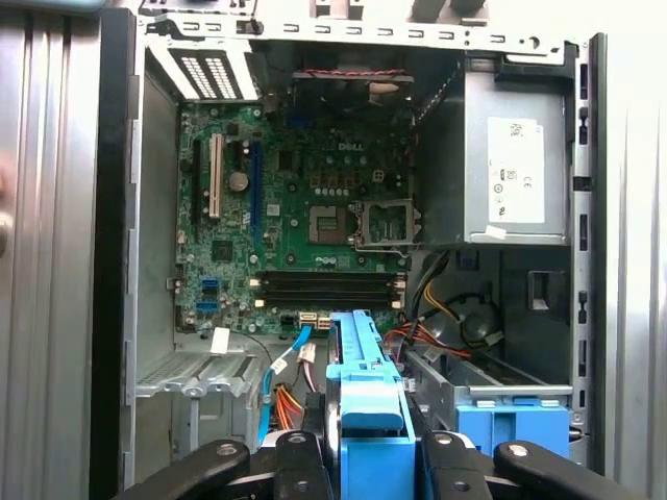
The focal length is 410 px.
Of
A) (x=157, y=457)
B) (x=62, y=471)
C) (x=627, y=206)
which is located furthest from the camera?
(x=627, y=206)

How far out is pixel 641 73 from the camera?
482 millimetres

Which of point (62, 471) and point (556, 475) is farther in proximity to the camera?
point (62, 471)

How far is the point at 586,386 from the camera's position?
29.5 cm

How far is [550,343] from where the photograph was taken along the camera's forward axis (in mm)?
339

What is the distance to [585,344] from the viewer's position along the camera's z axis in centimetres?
29.7

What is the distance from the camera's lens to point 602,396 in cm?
29.4

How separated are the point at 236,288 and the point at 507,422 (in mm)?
278

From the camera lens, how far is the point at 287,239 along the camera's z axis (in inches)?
17.11

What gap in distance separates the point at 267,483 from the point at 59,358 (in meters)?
0.44

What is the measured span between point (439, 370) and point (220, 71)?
36.9cm

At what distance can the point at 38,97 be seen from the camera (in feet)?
1.45

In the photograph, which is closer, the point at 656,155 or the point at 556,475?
the point at 556,475

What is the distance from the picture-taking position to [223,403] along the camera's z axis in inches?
17.43

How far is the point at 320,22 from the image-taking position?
0.28 meters

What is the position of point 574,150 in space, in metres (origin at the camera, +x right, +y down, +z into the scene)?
(0.177, -0.077, 0.299)

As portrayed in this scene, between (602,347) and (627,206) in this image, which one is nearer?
(602,347)

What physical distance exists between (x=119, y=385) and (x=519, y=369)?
0.35 m

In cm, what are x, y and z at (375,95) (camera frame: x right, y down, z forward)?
(3.5, -13.2, 33.9)

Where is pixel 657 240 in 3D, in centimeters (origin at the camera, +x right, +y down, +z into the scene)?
(38.0, -1.8, 47.8)

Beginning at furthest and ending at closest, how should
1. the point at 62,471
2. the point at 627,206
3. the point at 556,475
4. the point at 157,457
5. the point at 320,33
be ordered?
the point at 627,206 → the point at 62,471 → the point at 157,457 → the point at 320,33 → the point at 556,475

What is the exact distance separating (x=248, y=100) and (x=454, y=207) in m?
0.24

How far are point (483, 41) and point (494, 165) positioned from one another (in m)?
0.09
